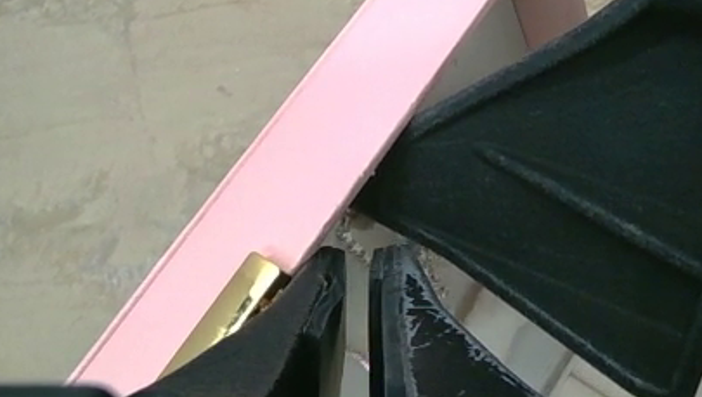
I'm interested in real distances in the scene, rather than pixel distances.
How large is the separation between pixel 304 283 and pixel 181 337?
29 millimetres

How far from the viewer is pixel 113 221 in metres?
0.434

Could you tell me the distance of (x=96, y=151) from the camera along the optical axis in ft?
1.491

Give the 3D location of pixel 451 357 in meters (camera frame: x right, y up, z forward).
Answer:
(0.012, -0.019, 0.089)

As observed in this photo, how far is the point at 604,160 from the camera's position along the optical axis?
0.118 m

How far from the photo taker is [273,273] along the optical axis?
13.5 centimetres

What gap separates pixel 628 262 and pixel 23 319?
1.245ft

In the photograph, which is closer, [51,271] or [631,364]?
[631,364]

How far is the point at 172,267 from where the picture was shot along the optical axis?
146 millimetres

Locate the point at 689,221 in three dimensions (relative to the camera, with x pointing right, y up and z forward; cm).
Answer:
(5.3, -0.4, 11.2)

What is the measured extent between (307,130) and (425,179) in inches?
1.03

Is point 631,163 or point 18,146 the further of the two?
point 18,146

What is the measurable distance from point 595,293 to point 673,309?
0.043ft

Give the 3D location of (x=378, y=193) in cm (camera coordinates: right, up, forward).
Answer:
(0.6, 0.1, 14.9)

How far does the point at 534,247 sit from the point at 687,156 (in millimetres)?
32

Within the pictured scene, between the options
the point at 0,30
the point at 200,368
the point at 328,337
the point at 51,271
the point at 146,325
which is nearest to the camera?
the point at 200,368

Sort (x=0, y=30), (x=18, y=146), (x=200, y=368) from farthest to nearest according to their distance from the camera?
(x=0, y=30), (x=18, y=146), (x=200, y=368)

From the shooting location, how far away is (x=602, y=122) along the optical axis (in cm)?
11.6

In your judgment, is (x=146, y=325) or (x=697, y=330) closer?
(x=697, y=330)

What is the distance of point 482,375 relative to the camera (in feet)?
0.278

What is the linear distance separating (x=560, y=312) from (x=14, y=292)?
0.376m

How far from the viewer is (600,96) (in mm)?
115

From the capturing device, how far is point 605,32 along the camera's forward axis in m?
0.108
